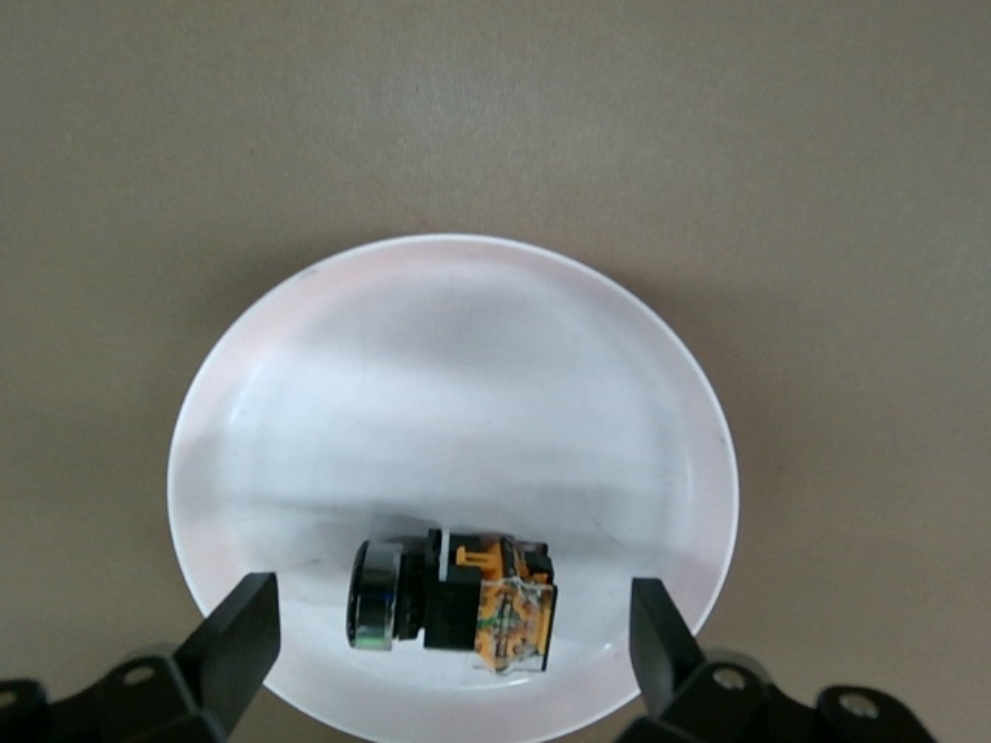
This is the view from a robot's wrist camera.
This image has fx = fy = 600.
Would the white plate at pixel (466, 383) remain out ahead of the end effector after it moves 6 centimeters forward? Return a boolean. false
